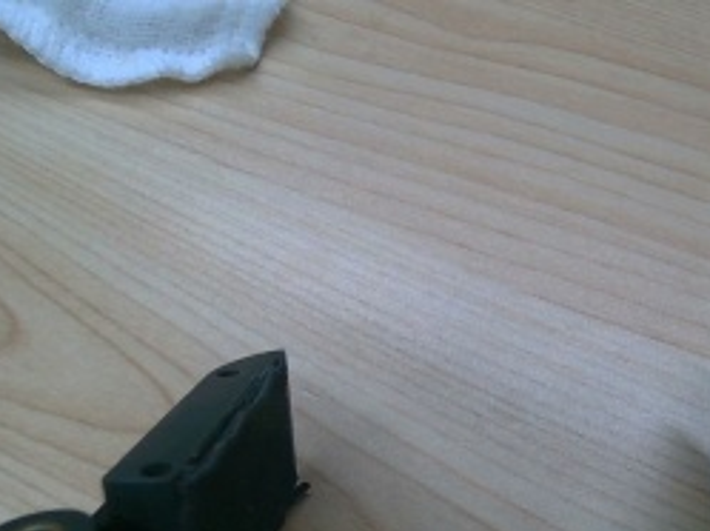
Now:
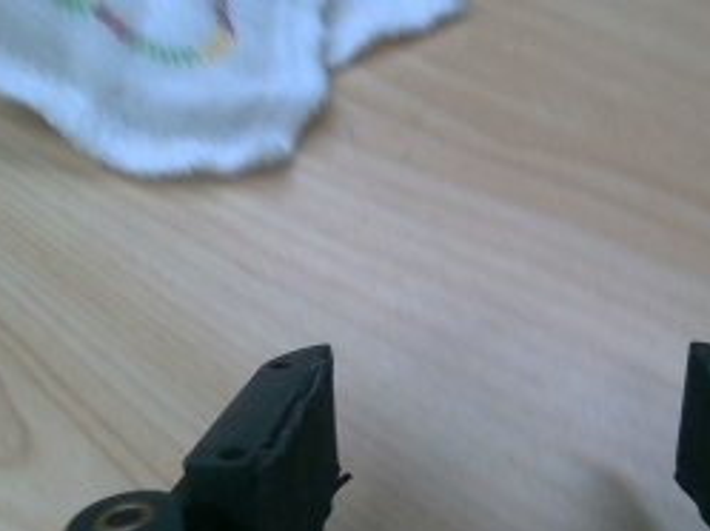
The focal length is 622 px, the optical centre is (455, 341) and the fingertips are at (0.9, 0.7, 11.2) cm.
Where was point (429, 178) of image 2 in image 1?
[394, 72]
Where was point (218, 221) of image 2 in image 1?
[189, 124]
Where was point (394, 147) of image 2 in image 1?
[358, 48]
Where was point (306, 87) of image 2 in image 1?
out of view
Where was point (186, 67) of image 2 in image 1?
out of view
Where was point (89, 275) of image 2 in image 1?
[65, 179]
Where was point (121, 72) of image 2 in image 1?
out of view
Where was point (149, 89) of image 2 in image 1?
[111, 2]
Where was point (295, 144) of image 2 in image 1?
[260, 49]
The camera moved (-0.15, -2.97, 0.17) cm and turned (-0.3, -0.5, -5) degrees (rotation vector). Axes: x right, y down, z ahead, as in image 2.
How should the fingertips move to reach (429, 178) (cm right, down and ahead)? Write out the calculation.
Match in image 1: (394, 72)
Lens distortion: small
With the camera's turn undone = (394, 72) rotated by (0.3, 0.5, 5) degrees = (423, 64)
Disparity in y = 64 - 178 = -114 px
Pixels from centre = 64 - 341 = -277 px
Depth = (focal length · move down - pixels from centre · move ahead) / disparity = (622 · (-2.97) - (-277) · 0.17) / (-114) = (-1847.34 - (-47.09)) / (-114) = -1800.25 / (-114) = 15.8 cm
Right of the camera = (x - centre x) · depth / focal length = (429 - 455) · 15.8 / 622 = -0.7 cm
Down from the camera = (y - centre y) · depth / focal length = (178 - 341) · 15.8 / 622 = -4.1 cm
Offset = (right, down, depth) - fingertips = (-0.7, -4.1, 15.8) - (0.9, 0.7, 11.2) = (-1.6, -4.8, 4.6) cm
Is that point where the fingertips would close? no
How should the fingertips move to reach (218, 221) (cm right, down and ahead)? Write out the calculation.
Match in image 1: (189, 124)
Lens distortion: small
With the camera's turn undone = (189, 124) rotated by (0.3, 0.5, 5) degrees = (215, 99)
Disparity in y = 99 - 221 = -122 px
Pixels from centre = 99 - 341 = -242 px
Depth = (focal length · move down - pixels from centre · move ahead) / disparity = (622 · (-2.97) - (-242) · 0.17) / (-122) = (-1847.34 - (-41.14)) / (-122) = -1806.2 / (-122) = 14.8 cm
Right of the camera = (x - centre x) · depth / focal length = (218 - 455) · 14.8 / 622 = -5.6 cm
Down from the camera = (y - centre y) · depth / focal length = (221 - 341) · 14.8 / 622 = -2.9 cm
Offset = (right, down, depth) - fingertips = (-5.6, -2.9, 14.8) - (0.9, 0.7, 11.2) = (-6.5, -3.6, 3.6) cm
Is that point where the fingertips would close? no
